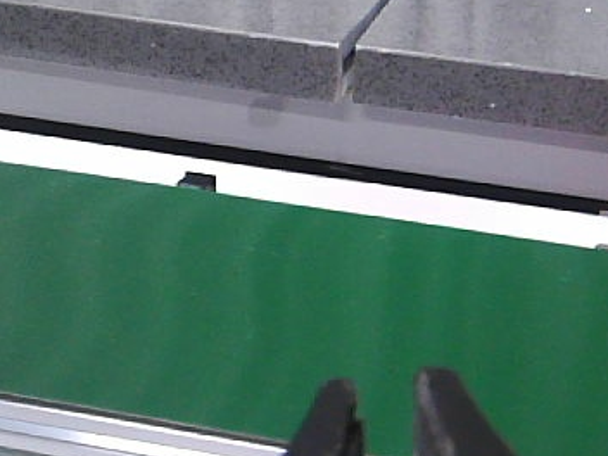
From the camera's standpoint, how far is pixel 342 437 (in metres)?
0.096

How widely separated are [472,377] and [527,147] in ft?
0.927

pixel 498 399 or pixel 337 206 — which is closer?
pixel 498 399

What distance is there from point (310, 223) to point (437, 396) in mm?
279

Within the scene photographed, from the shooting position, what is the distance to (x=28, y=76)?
0.613 meters

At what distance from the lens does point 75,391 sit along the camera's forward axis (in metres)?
0.283

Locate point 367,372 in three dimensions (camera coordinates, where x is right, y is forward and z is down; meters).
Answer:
(0.022, 0.293, 0.050)

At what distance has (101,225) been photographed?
14.78 inches

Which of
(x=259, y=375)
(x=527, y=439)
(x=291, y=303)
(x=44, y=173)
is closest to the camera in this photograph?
(x=527, y=439)

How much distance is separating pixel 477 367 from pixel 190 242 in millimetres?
135

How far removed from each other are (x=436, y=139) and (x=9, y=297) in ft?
1.024

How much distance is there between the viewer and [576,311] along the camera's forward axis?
0.327 m

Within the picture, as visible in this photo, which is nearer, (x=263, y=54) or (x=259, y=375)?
(x=259, y=375)

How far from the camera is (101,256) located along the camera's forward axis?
1.160 ft

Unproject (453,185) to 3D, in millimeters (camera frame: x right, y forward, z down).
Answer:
(102, 571, -29)

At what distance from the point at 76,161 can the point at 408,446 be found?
1.287 feet

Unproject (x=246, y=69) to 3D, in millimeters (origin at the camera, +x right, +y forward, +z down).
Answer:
(-37, 550, -102)

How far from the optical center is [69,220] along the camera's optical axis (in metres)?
0.378

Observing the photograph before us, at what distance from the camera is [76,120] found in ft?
2.050

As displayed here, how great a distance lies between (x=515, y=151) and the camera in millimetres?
545

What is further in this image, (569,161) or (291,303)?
(569,161)

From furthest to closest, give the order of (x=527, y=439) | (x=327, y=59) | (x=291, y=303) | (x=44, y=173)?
1. (x=327, y=59)
2. (x=44, y=173)
3. (x=291, y=303)
4. (x=527, y=439)

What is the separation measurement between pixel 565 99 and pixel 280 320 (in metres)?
0.275
